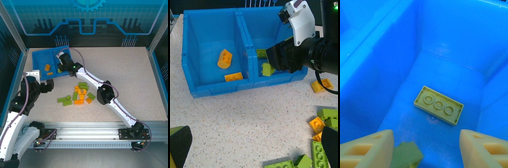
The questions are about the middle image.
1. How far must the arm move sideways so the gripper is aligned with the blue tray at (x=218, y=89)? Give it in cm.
left by 9.4
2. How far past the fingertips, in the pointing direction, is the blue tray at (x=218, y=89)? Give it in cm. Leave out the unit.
22.1
